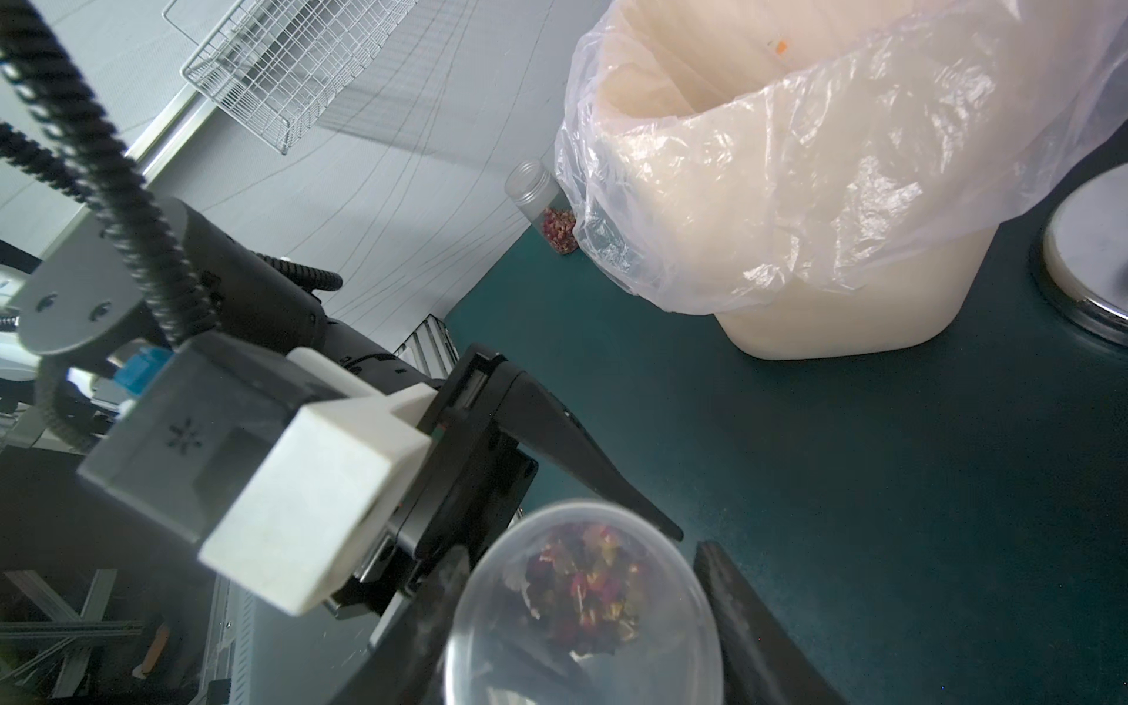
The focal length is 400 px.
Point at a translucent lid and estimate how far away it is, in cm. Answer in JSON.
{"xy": [581, 618], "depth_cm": 8.1}
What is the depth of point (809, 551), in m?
0.303
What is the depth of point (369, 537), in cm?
8.0
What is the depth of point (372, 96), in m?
0.538
